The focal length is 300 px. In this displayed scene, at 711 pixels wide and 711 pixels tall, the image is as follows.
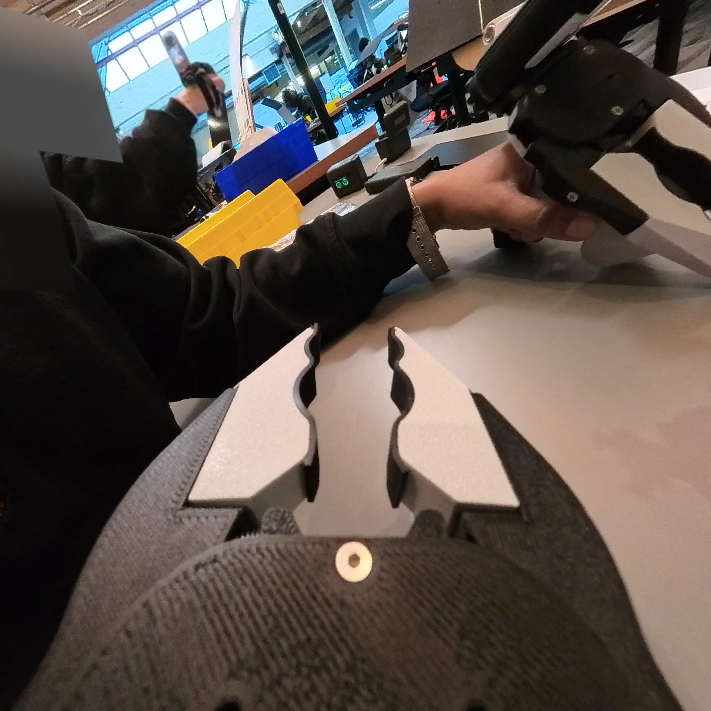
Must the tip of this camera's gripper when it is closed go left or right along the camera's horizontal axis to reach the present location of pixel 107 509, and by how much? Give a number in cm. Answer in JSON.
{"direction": "left", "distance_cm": 17.0}

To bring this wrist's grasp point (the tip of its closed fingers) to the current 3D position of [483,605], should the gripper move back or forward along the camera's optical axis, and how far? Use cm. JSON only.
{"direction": "back", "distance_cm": 10.8}

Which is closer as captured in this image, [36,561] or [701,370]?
[701,370]

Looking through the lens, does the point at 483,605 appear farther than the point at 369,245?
No

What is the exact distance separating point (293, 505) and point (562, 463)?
13.6 cm

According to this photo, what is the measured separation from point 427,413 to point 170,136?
884mm

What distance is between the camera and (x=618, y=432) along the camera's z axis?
142mm

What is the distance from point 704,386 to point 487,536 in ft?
0.52

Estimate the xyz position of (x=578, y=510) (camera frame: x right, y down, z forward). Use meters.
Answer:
(0.046, 0.032, 0.062)

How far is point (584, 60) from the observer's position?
16.9 centimetres

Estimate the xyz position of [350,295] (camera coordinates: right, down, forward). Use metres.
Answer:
(-0.004, -0.056, 0.280)

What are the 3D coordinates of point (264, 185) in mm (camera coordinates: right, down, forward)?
(-254, -477, 836)

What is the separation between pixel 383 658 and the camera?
0.132ft

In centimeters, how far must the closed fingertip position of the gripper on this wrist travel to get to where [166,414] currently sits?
20.6

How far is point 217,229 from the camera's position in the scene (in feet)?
1.87

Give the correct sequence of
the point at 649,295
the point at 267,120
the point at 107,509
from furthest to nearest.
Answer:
1. the point at 267,120
2. the point at 107,509
3. the point at 649,295

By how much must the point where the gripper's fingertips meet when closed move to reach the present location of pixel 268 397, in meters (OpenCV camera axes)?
(-0.026, 0.027, -0.063)

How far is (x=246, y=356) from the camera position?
0.923 ft

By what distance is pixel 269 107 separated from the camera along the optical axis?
163.82 inches

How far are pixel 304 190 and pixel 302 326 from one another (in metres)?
0.72

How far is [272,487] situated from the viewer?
2.57 inches

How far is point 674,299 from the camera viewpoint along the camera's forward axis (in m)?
0.17

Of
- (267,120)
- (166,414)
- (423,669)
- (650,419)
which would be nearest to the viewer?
(423,669)

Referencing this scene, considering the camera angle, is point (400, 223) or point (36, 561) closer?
point (36, 561)

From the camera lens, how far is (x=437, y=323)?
0.25 metres

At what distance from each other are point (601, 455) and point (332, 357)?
0.21m

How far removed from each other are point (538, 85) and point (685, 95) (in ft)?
0.27
